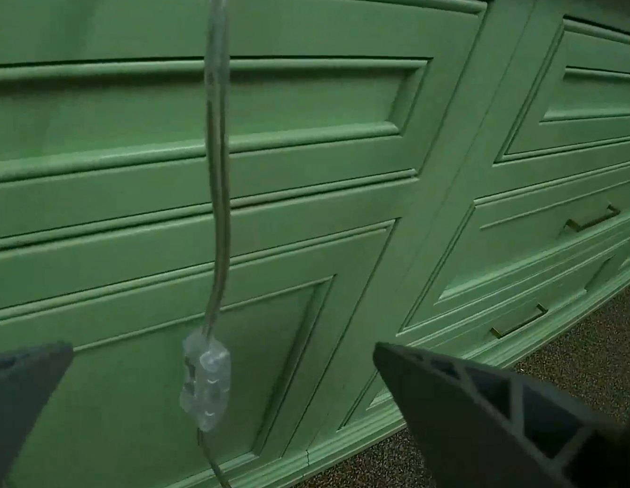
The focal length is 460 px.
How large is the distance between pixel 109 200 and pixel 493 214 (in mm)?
417

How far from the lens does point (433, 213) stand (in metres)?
0.433

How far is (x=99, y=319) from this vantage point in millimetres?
273

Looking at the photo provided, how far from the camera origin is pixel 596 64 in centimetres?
43.8

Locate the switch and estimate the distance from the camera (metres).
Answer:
(205,385), 0.228 metres

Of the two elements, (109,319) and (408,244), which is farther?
(408,244)

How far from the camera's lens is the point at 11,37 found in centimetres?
14.6

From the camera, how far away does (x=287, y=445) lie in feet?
2.131

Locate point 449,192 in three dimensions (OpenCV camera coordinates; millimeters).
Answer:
(120, -45, 422)

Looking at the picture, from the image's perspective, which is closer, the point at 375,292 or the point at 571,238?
the point at 375,292

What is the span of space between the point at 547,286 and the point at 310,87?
0.747 m

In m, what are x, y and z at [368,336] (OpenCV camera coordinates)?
(0.064, 0.106, 0.541)

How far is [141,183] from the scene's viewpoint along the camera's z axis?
226mm

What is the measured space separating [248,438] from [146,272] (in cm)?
38.0

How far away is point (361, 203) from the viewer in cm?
35.3

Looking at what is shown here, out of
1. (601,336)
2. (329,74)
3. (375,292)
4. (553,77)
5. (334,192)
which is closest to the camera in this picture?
(329,74)

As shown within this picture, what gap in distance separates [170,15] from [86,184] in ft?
0.296

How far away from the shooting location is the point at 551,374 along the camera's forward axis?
3.626ft
